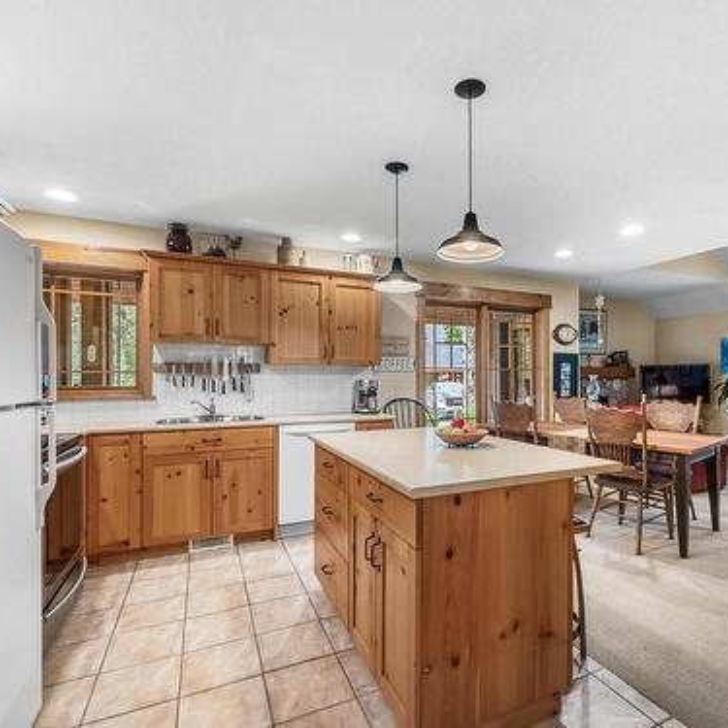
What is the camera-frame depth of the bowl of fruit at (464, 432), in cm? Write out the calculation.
Edges: (435, 432), (487, 432)
Physical size across the view: about 25.4 cm
Size in pixels = 487 - 435 = 52 px
Focal length: about 480 px
Depth = focal length * physical size / size in pixels = 480 * 25.4 / 52 = 234.5 cm
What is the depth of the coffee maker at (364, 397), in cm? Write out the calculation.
Edges: (364, 376), (364, 414)
Physical size across the view: about 36.4 cm
Size in pixels = 414 - 376 = 38 px
Depth = focal length * physical size / size in pixels = 480 * 36.4 / 38 = 459.8 cm
